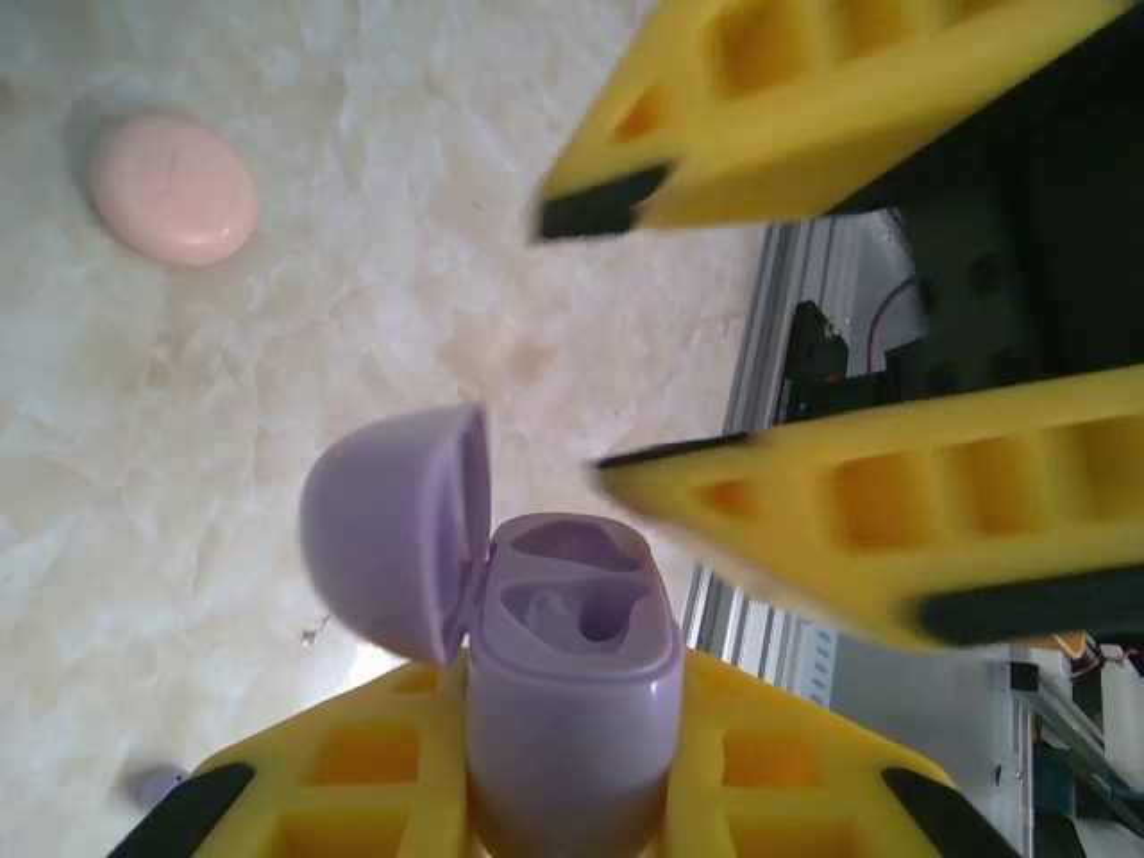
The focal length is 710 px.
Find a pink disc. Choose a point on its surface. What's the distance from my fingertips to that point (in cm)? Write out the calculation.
Where the fingertips would meet: pixel (566, 691), depth ~ 9.4 cm
Pink disc: pixel (172, 186), depth ~ 21.9 cm
Forward = object depth - fingertip depth = 21.9 - 9.4 = 12.5 cm
Right of the fingertips ~ -12.3 cm
Down from the fingertips ~ -11.2 cm
Straight-line distance = sqrt(forward**2 + right**2 + down**2) = sqrt(12.5**2 + (-12.3)**2 + (-11.2)**2) = 20.8 cm
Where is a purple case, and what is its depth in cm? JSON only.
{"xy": [558, 599], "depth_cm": 7.8}
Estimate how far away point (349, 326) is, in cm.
27.7
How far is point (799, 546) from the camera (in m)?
0.077
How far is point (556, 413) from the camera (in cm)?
34.8
